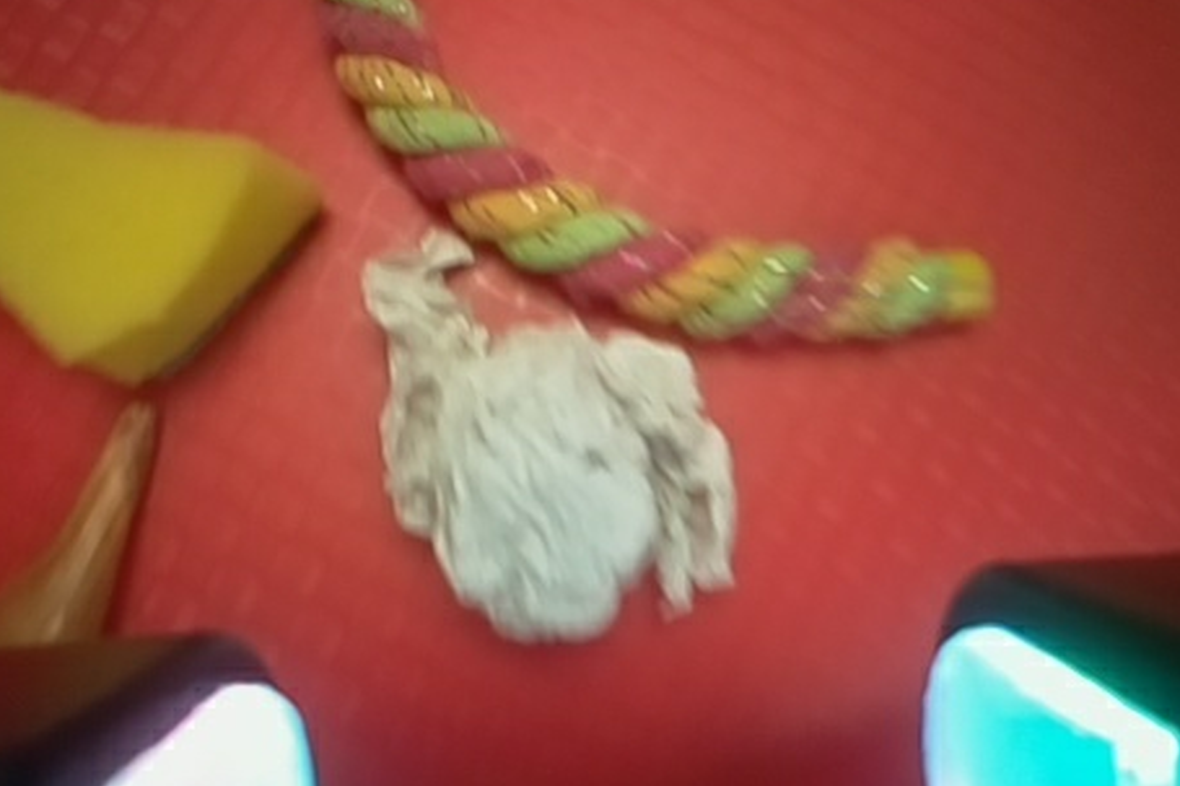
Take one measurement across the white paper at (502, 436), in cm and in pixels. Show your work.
Physical size ~ 5.3 cm
Endpoints: (381, 450), (706, 414)
Size in the image = sqrt((706 - 381)**2 + (450 - 414)**2) = 327 px
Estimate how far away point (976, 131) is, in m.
0.176
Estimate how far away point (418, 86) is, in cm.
14.7
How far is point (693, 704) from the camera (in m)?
0.154
